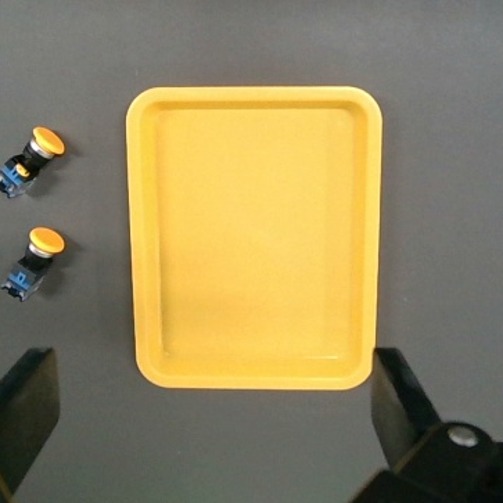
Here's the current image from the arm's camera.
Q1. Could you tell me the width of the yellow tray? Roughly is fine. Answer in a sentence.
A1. I'd put it at 27 centimetres.

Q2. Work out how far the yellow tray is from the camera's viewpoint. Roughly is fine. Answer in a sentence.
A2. It's roughly 60 centimetres from the lens.

